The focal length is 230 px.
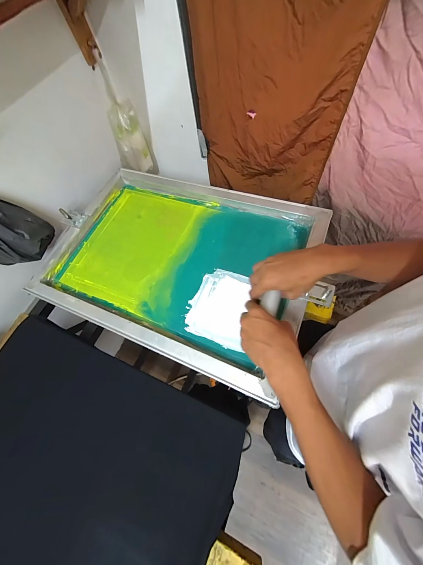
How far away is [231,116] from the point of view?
27.75 inches

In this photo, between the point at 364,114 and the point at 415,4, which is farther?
the point at 364,114

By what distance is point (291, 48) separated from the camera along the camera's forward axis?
528 millimetres

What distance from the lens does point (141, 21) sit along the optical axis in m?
0.60

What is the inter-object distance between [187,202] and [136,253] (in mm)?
215

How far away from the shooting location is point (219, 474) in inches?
18.70

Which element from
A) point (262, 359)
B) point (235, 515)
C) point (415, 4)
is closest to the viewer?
point (262, 359)

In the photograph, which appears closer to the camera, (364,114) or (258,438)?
(364,114)

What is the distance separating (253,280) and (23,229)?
1.926ft

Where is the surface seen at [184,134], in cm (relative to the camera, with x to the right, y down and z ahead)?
(-9.7, -52.1, 82.5)

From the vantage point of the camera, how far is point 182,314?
53.6 cm

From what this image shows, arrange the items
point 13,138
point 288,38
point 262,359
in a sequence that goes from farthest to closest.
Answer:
point 13,138 > point 288,38 > point 262,359

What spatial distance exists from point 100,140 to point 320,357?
39.37 inches

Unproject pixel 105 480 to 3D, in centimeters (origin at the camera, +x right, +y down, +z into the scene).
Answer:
(-19.9, 37.0, 43.8)

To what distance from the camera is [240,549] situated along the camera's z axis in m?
0.38

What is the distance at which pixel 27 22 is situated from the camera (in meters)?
0.53

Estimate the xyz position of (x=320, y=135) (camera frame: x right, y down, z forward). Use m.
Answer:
(0.302, -0.404, 0.645)

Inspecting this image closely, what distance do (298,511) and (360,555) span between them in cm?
107.7

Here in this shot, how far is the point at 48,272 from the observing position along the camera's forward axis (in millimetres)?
629

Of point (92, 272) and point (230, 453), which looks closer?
point (230, 453)

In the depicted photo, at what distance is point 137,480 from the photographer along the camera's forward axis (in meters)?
0.45

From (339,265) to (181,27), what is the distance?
0.69 m

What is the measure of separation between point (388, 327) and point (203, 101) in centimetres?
77.1
